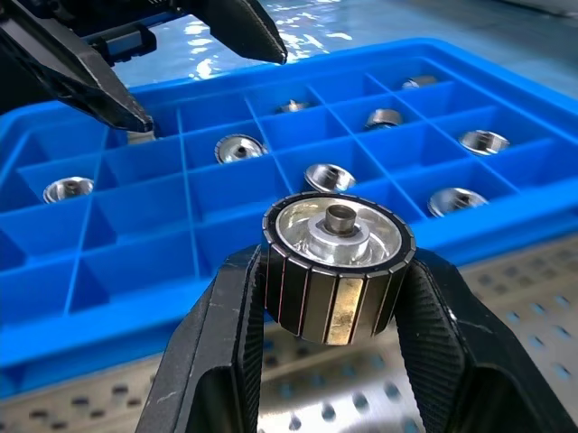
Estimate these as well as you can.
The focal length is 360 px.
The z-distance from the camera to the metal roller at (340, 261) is 8 cm.
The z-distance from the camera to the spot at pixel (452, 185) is 20 cm.
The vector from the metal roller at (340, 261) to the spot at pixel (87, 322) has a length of 9 cm.
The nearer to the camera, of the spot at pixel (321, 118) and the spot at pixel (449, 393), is the spot at pixel (449, 393).
